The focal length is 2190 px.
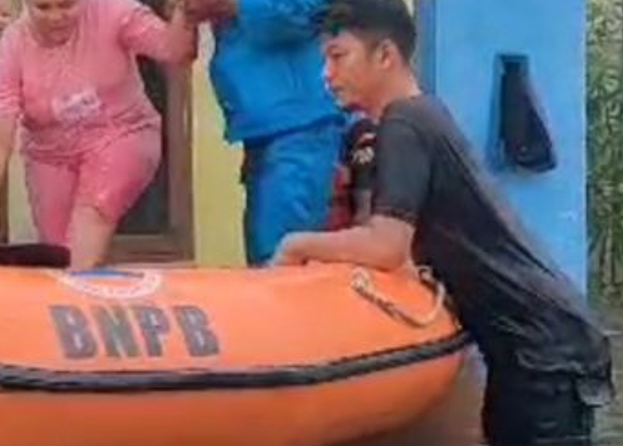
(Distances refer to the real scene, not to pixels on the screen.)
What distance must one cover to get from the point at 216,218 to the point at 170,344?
5877 mm

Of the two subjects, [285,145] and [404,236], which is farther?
[285,145]

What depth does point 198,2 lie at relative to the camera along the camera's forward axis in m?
7.21

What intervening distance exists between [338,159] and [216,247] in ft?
11.3

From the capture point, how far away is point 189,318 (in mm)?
5165

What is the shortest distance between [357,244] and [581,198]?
14.3ft

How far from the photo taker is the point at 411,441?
6.64 metres

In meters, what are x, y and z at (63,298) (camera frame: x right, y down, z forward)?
(-0.56, 0.17, 4.96)

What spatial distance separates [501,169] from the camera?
9.97m

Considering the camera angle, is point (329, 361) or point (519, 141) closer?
point (329, 361)

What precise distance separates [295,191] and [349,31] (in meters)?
1.25

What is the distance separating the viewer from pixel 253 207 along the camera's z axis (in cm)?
760

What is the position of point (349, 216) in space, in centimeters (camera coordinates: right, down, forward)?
(13, -2, 739)

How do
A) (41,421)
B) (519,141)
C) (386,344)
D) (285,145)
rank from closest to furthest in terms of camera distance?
1. (41,421)
2. (386,344)
3. (285,145)
4. (519,141)

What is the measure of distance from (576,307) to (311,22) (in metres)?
1.52

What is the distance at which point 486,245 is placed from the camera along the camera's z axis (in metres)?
6.34

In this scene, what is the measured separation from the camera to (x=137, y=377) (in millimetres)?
4884

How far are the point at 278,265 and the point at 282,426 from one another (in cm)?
90

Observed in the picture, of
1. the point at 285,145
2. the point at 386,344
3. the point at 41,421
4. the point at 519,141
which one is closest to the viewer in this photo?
the point at 41,421

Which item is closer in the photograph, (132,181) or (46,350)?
(46,350)

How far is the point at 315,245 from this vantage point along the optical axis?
20.1 feet

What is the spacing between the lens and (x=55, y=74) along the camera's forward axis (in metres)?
7.55

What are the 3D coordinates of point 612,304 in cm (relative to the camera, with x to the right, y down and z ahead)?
(168, 45, 1237)
